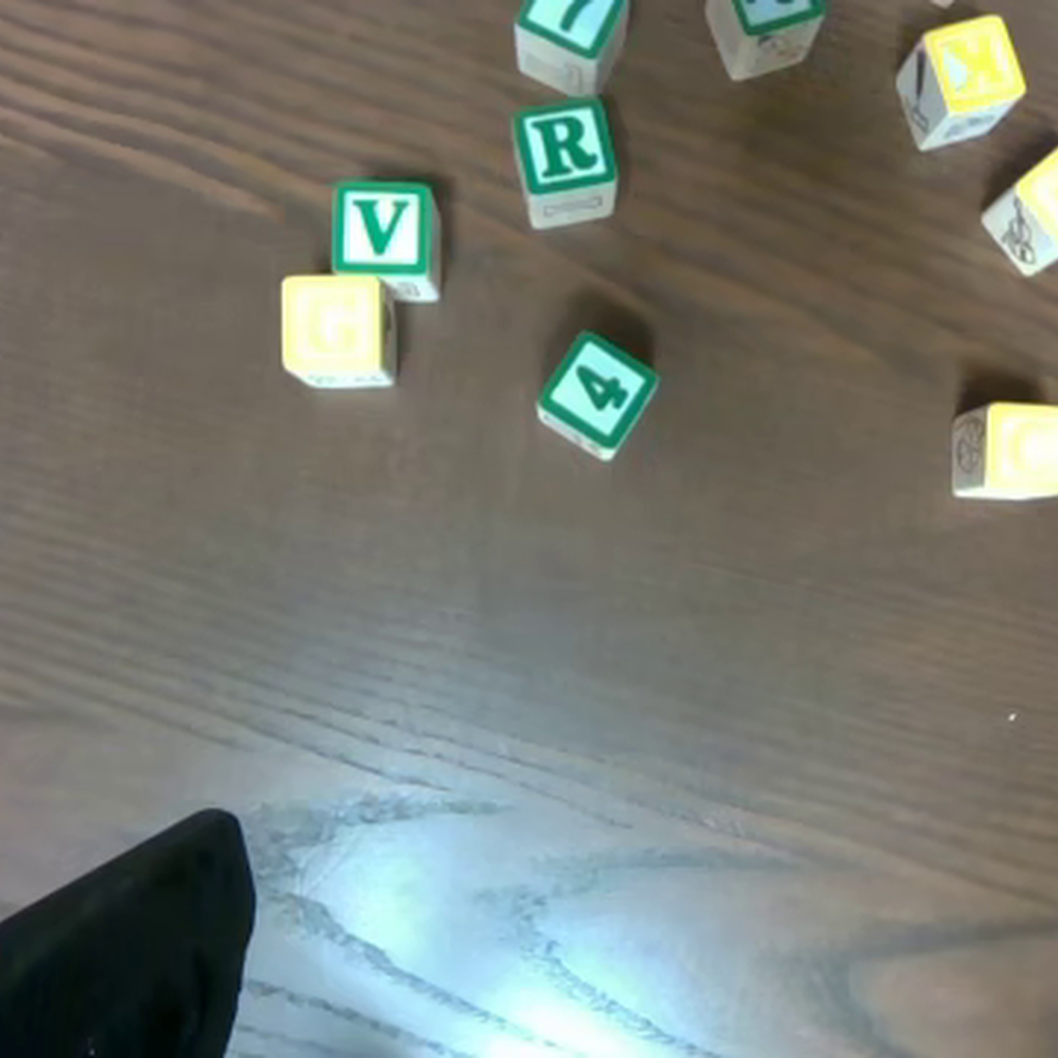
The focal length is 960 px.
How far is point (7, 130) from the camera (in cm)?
32.0
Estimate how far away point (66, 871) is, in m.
0.31
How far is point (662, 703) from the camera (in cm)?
33.6
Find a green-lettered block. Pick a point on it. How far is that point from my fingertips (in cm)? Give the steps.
Where the fingertips would meet: at (658, 867), depth ≈ 9.5 cm
Green-lettered block: at (598, 392), depth ≈ 30.7 cm
Ahead = object depth - fingertip depth = 30.7 - 9.5 = 21.2 cm
Right of the fingertips ≈ -2.2 cm
Down from the fingertips ≈ -7.8 cm
Distance = sqrt(ahead^2 + right^2 + down^2) = sqrt(21.2^2 + (-2.2)^2 + (-7.8)^2) = 22.7 cm
